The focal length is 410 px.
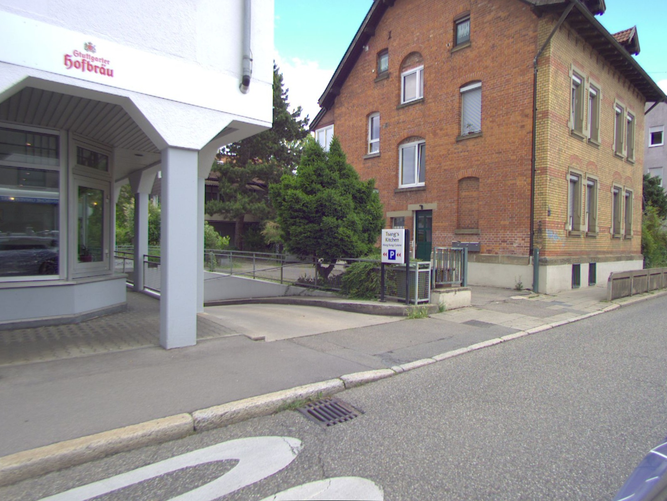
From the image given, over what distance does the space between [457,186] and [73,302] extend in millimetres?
12669

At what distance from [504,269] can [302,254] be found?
685 centimetres

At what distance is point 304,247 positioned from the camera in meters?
11.7

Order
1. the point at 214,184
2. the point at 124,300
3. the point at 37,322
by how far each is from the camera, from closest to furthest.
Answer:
the point at 37,322
the point at 124,300
the point at 214,184

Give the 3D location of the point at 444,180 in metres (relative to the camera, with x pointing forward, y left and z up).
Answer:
(15.74, -4.21, 2.55)

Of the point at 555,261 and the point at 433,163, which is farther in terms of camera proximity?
the point at 433,163

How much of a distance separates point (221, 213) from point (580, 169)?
24.9 m

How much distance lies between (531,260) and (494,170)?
10.4 ft

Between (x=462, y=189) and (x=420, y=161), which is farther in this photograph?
(x=420, y=161)

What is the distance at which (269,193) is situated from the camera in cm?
1218

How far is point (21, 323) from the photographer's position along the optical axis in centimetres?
635

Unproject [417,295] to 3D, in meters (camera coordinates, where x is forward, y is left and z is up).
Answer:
(9.04, -1.83, -0.94)

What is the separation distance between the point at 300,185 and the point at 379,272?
349cm

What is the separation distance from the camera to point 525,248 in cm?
1340

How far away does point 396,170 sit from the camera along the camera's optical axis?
57.5 ft

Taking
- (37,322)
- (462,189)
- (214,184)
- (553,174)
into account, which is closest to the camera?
(37,322)

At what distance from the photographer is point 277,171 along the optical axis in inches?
1101

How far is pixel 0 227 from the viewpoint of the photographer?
14.2 metres

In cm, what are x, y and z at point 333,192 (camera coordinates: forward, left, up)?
(1115, 0, 152)

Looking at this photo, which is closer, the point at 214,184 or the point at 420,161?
the point at 420,161

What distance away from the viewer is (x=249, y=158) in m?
33.2

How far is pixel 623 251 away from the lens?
17934 millimetres

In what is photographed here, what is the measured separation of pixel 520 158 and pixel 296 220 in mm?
7768
